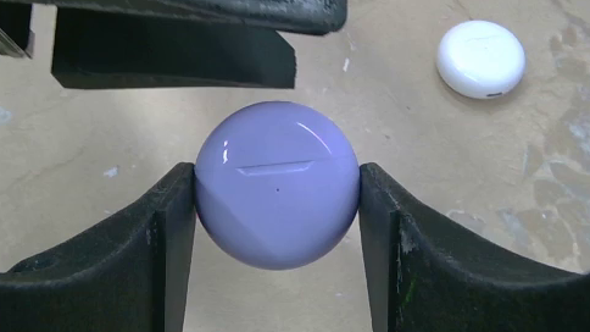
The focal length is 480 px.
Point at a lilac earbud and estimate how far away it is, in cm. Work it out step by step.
Location: (278, 165)
Edge pixels: (277, 101), (277, 269)
Apparent size = 269 - 101 = 168 px
Real size ~ 4.7 cm
Distance = focal length * real size / apparent size = 480 * 4.7 / 168 = 13.4 cm
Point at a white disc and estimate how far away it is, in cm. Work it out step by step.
Location: (482, 57)
Edge pixels: (438, 59), (524, 59)
Apparent size = 524 - 438 = 86 px
Real size ~ 4.7 cm
Distance = focal length * real size / apparent size = 480 * 4.7 / 86 = 26.2 cm
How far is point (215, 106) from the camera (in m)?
0.284
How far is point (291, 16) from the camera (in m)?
0.107
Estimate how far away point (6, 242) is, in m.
0.252
